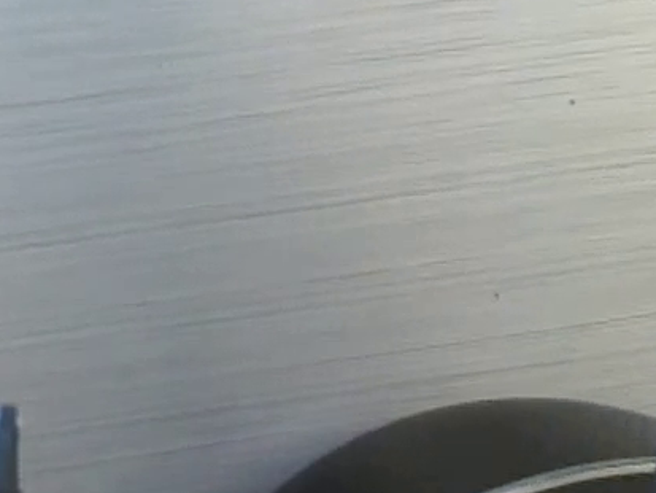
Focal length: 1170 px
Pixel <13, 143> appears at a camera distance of 37 centimeters.
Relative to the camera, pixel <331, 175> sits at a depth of 40 centimeters.
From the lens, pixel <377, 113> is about 40 centimeters away.
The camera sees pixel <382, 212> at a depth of 40 centimeters.
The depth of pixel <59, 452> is 38 centimeters.
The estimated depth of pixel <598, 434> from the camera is 35 centimeters.
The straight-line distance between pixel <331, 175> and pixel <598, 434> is 12 centimeters.
